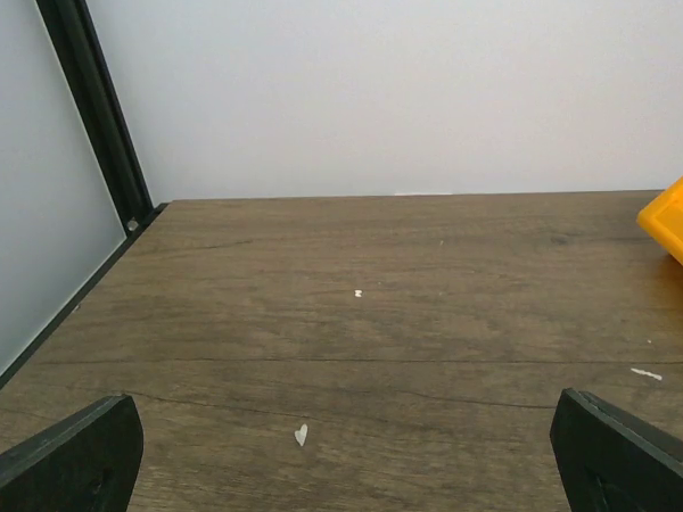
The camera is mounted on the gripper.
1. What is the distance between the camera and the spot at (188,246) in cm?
40.8
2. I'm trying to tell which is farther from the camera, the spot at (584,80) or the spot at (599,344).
spot at (584,80)
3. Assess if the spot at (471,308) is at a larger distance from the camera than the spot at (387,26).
No
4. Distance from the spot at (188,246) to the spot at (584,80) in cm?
40.2
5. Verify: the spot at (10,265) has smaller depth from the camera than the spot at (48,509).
No
